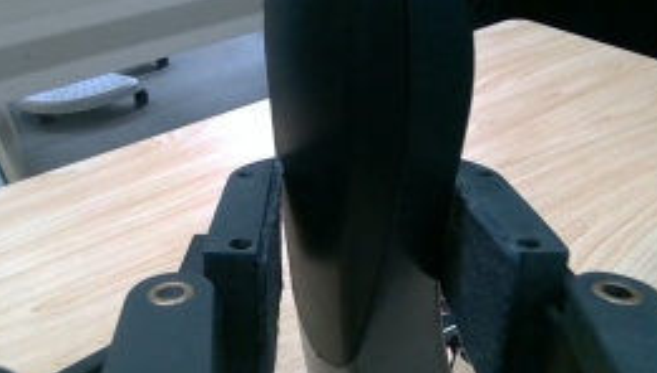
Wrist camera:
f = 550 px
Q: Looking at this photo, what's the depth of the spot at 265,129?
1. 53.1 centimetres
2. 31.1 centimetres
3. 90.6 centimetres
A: 1.
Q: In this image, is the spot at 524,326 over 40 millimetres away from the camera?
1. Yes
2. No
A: 1.
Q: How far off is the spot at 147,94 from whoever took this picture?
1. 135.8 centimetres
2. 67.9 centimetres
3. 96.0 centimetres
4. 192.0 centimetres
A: 4.
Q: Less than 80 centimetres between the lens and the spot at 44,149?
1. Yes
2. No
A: 2.
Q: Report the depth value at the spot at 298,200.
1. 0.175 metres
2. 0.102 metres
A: 2.
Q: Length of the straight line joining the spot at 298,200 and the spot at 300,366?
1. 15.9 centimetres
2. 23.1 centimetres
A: 2.
